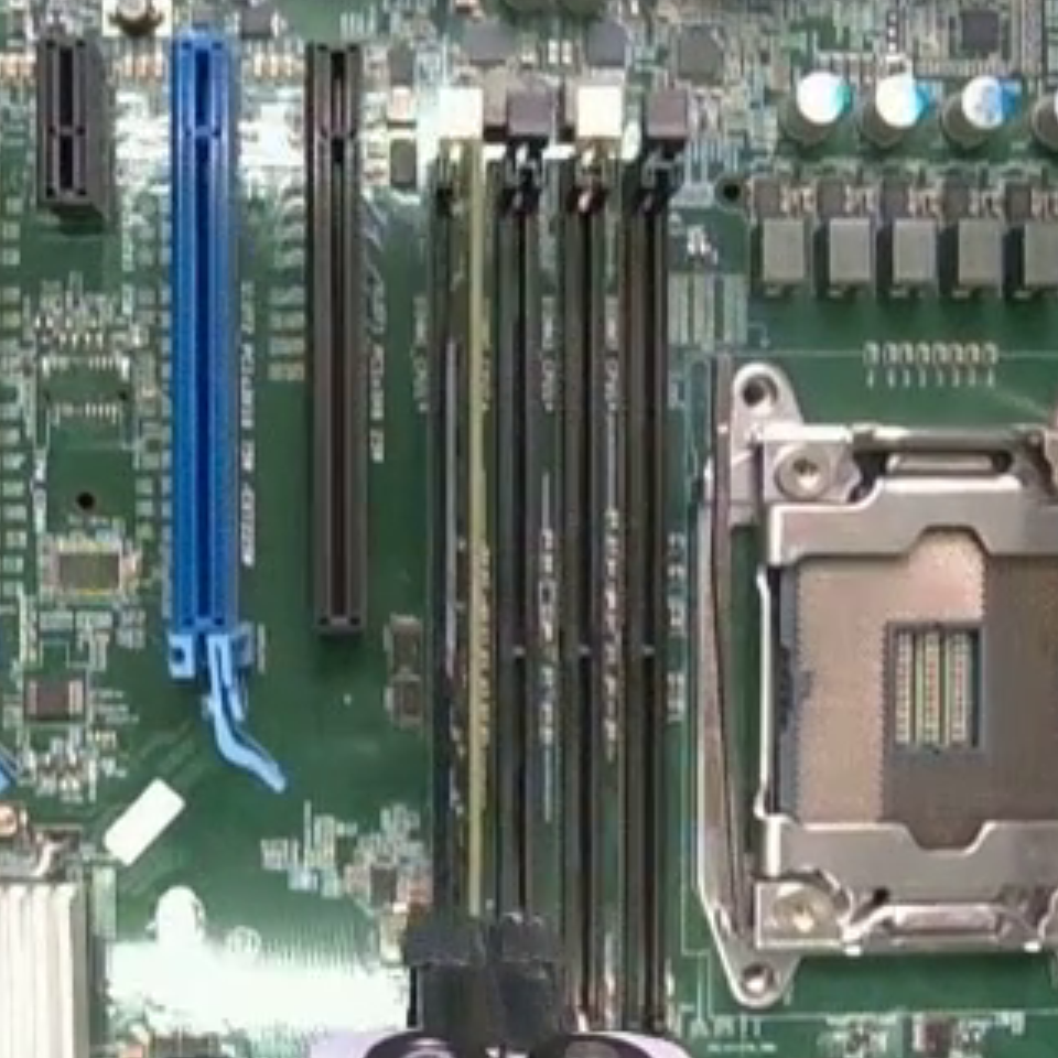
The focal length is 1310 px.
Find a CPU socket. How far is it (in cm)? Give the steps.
Pixel: (930, 669)
Edge pixels: (929, 429), (935, 951)
Span in the image = √((935 - 929)² + (951 - 429)²) = 522 px
Physical span ≈ 8.3 cm
Depth = focal length · physical span / span in the image = 1310 · 8.3 / 522 = 20.8 cm
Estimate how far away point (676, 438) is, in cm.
20.8
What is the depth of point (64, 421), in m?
0.205
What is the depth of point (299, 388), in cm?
20.6
